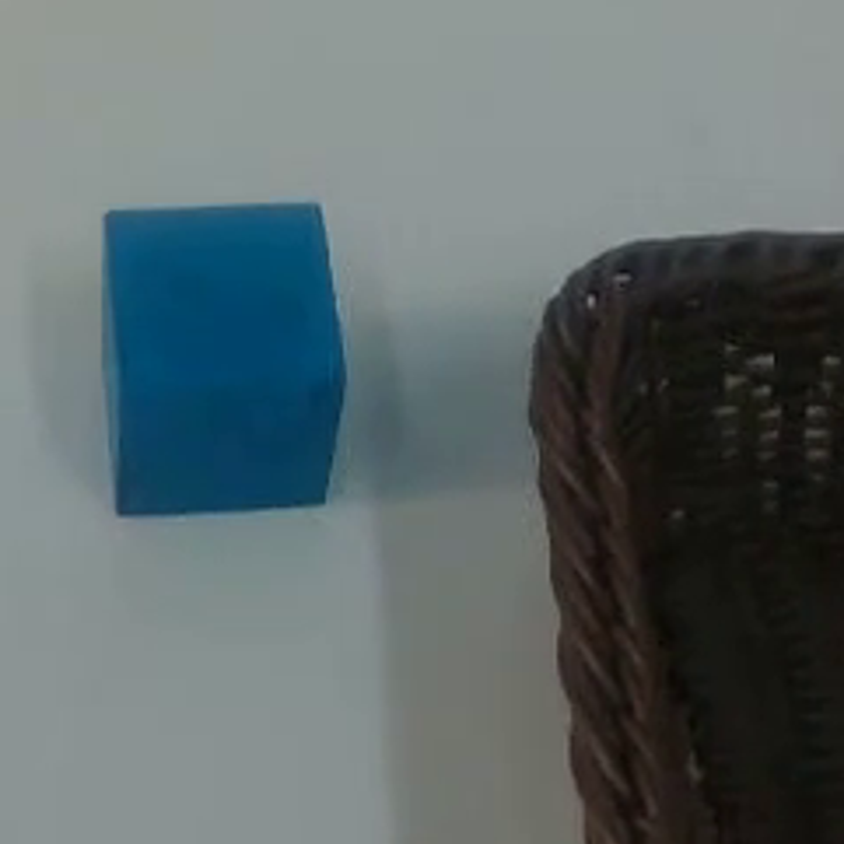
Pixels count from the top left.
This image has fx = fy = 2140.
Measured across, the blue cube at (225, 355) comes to 0.050 m.
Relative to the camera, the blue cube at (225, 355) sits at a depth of 0.455 m.
